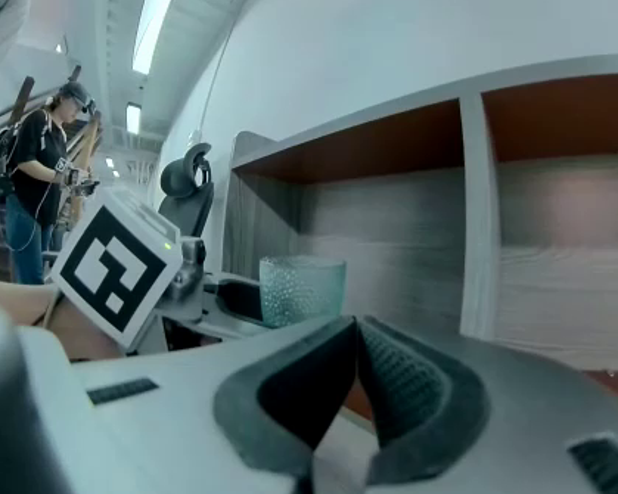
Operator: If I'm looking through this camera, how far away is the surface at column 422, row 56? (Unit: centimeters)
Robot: Around 20.7 cm.
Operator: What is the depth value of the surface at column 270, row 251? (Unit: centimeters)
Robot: Around 36.4 cm.
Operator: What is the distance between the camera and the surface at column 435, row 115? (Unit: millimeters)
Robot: Around 104 mm.
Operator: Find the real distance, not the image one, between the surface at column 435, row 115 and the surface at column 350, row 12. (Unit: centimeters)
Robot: Around 45.3 cm.
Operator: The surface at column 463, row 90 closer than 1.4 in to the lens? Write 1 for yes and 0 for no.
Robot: 0
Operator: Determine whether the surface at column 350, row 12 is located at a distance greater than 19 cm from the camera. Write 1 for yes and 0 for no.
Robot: 1
